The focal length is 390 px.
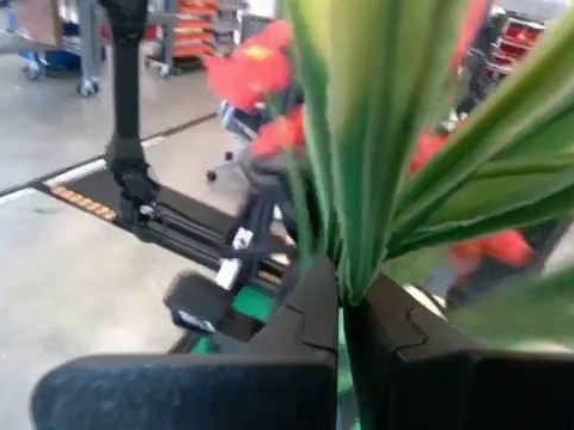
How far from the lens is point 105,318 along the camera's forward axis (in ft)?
5.25

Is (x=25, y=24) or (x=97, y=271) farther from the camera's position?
(x=25, y=24)

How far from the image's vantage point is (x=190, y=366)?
0.04 metres

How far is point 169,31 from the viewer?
4438 millimetres

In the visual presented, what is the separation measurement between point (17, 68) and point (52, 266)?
3142mm

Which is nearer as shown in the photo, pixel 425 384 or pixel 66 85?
pixel 425 384

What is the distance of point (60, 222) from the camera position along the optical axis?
2.07 meters

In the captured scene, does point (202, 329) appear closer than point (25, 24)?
Yes

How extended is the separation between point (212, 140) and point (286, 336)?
3503mm

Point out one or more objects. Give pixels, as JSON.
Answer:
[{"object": "red blooms", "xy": [254, 72]}]

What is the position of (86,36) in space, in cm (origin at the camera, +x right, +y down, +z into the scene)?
(-172.4, -154.1, 333.0)

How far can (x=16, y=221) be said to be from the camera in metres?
2.01

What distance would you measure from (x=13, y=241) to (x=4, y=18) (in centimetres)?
255.6

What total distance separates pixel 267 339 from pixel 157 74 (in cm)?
524.9

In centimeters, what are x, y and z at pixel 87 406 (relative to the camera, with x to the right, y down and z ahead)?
(-1.8, 1.7, 3.6)

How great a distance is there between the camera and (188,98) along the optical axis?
166.12 inches

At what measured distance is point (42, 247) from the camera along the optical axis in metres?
1.88

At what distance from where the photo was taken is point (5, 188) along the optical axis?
2230mm
